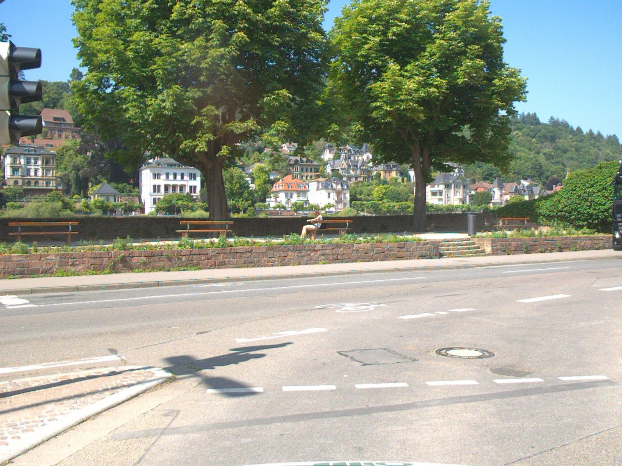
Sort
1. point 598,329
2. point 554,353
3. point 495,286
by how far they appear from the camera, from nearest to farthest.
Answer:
point 554,353, point 598,329, point 495,286

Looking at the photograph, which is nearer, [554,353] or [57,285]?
[554,353]

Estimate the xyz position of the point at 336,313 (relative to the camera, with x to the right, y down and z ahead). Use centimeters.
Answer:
(42, 128, 1046)

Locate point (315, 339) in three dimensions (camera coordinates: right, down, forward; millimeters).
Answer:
(54, 1349, 8356)

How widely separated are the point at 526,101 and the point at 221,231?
17267 millimetres

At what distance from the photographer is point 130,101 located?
80.0ft

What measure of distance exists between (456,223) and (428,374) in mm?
30909

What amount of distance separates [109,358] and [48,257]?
1165 cm

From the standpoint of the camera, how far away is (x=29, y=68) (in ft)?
18.0

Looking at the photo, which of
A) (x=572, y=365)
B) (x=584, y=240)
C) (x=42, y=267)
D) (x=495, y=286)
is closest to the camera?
(x=572, y=365)

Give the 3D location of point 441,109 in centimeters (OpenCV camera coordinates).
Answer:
(709, -641, 3403)

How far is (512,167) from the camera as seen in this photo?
1291 inches

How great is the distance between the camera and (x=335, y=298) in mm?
12382

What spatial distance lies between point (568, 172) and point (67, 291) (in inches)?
1073

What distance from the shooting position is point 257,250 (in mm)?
21278

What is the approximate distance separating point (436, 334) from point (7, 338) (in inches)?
232

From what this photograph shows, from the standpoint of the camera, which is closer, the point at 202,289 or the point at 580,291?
the point at 580,291

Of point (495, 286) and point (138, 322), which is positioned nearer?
point (138, 322)

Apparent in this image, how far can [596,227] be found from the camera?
107 ft

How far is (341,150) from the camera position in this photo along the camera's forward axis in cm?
2832

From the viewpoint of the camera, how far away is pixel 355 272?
19806 millimetres

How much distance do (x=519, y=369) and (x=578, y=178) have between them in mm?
28647

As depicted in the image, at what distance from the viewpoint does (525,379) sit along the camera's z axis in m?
6.15
